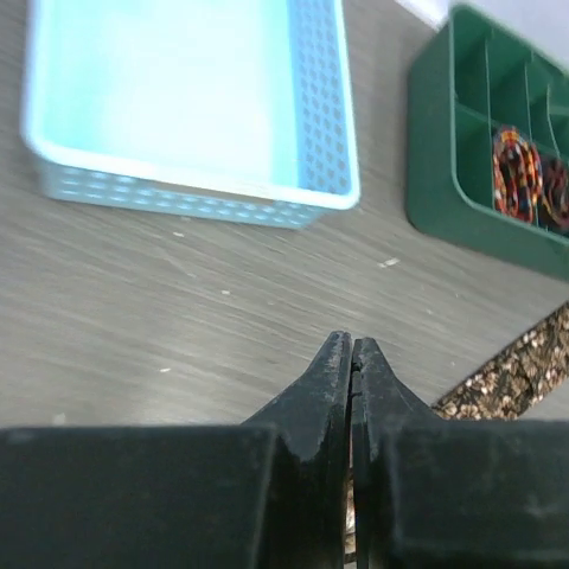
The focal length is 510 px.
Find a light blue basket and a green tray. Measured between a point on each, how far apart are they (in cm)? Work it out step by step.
Light blue basket: pixel (189, 121), depth ~ 41.0 cm
Green tray: pixel (471, 91), depth ~ 53.5 cm
Gap across the image ~ 26.5 cm
Depth gap = 53.5 - 41.0 = 12.5 cm
Distance = sqrt(gap across the image**2 + depth gap**2) = sqrt(26.5**2 + 12.5**2) = 29.3 cm
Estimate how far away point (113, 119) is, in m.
0.379
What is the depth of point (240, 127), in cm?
43.3
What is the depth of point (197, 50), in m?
0.432
